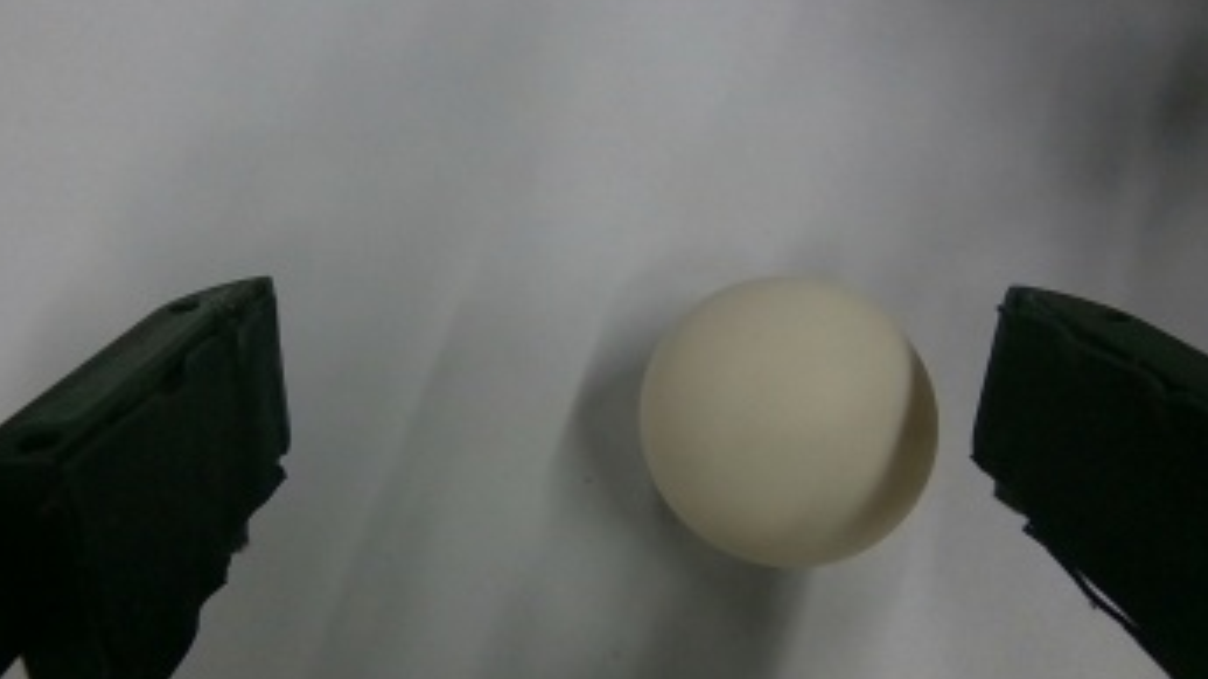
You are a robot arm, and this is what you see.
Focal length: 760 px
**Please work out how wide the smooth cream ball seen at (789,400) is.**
About 37 mm

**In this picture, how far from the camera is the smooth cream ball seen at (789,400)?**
About 91 mm

